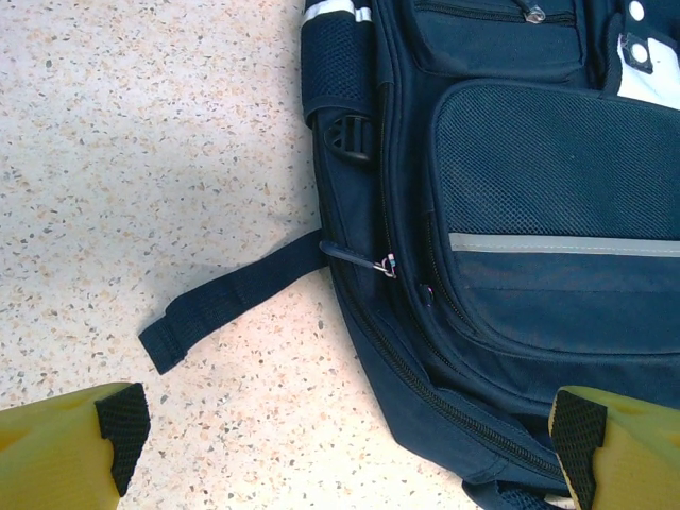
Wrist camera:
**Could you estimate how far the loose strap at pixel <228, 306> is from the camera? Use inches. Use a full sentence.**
The loose strap at pixel <228, 306> has a depth from the camera of 8.9 inches.

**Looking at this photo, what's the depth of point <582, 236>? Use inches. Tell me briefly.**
By my estimate, point <582, 236> is 8.7 inches from the camera.

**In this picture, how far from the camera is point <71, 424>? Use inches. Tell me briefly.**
Point <71, 424> has a depth from the camera of 2.8 inches.

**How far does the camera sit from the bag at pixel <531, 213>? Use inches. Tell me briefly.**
The bag at pixel <531, 213> sits 8.6 inches from the camera.

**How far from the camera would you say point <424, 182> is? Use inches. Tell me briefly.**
The distance between the lens and point <424, 182> is 8.5 inches.

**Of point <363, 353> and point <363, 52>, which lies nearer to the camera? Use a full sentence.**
Comparing point <363, 353> and point <363, 52>, the smaller distance from the camera belongs to point <363, 353>.

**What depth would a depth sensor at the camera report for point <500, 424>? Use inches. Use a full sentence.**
From where the picture was taken, point <500, 424> is about 8.0 inches away.

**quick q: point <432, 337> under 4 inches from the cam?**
No

